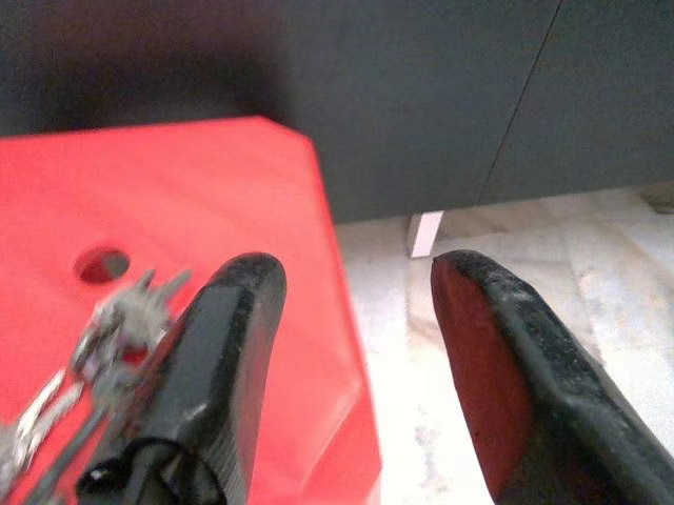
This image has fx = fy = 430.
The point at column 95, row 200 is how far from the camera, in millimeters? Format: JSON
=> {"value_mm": 253}
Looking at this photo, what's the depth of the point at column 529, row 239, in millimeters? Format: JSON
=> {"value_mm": 855}
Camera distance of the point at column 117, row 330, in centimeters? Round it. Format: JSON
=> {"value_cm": 18}
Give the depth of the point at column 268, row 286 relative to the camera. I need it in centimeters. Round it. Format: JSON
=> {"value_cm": 8}
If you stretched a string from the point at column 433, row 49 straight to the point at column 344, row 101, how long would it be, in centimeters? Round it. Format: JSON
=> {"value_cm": 9}
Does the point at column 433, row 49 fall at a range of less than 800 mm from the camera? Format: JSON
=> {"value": true}
